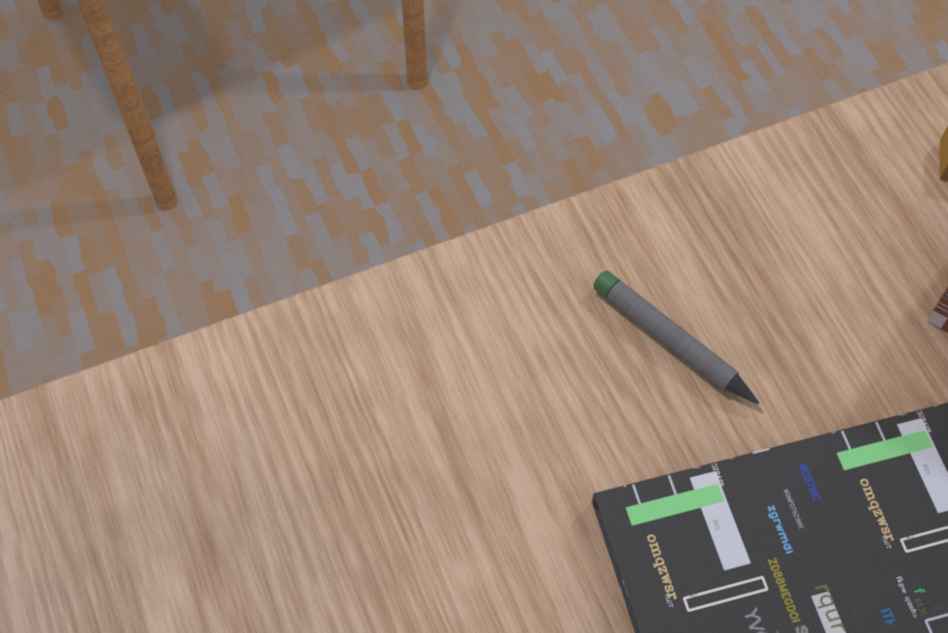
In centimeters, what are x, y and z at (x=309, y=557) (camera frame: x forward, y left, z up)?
(50.4, 6.5, -9.4)

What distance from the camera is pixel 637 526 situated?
499mm

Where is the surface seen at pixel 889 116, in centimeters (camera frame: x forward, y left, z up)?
(60.8, -19.6, 9.4)

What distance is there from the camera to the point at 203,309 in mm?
1608

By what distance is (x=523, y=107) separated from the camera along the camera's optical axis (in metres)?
1.76

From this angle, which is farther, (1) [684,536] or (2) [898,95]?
(2) [898,95]

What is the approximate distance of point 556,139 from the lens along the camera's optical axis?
5.689 ft

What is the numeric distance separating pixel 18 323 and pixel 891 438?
130.7cm

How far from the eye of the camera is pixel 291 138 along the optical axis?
1735 millimetres

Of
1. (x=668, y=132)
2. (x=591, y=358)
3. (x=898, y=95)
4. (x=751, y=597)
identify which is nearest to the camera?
(x=751, y=597)

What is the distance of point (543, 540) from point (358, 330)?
0.12m

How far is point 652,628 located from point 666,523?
0.136 feet

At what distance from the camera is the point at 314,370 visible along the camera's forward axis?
544mm

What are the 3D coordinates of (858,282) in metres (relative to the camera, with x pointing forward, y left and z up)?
(0.564, -0.169, 0.015)

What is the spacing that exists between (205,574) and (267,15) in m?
1.45

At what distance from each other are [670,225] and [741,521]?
145 millimetres

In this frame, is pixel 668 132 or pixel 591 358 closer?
pixel 591 358

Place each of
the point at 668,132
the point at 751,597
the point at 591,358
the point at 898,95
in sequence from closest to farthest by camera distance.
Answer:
the point at 751,597 → the point at 591,358 → the point at 898,95 → the point at 668,132

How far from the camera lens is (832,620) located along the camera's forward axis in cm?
48.1

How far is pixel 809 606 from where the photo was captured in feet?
1.59

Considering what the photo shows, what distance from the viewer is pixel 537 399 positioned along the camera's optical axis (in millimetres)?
537

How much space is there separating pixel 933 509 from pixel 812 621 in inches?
2.70

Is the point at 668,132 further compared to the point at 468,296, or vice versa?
the point at 668,132
